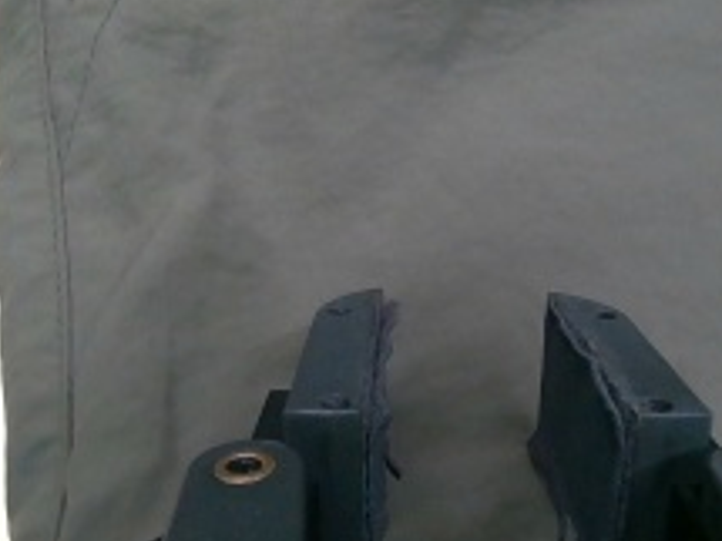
Q: From the camera, how far is pixel <512, 414>, in meters?
A: 0.131 metres
Q: Tell me if pixel <213, 277> is beyond 0.4 metres from the camera. Yes or no?
A: no
Q: How much distance separates the camera from pixel <99, 199>, in meters?
A: 0.163 metres
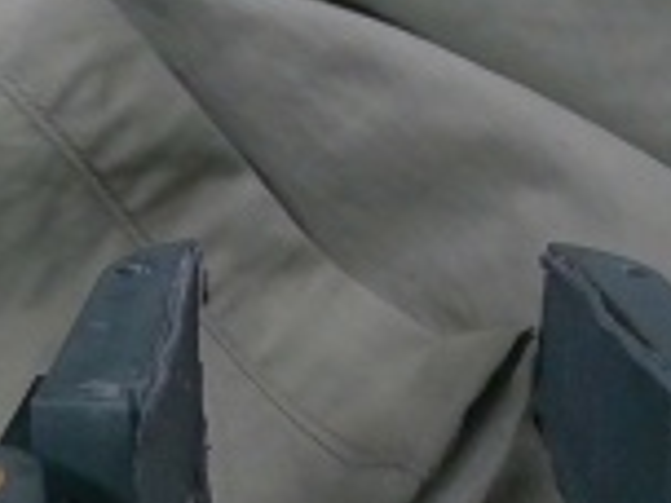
Q: From the camera, how far is pixel <165, 222>, in meters?
A: 0.168 metres
Q: Tell me if pixel <395, 496> is beyond 0.3 metres from the camera. Yes or no?
A: no
Q: How much distance separates the camera from pixel <306, 46>, in meters?
A: 0.173 metres
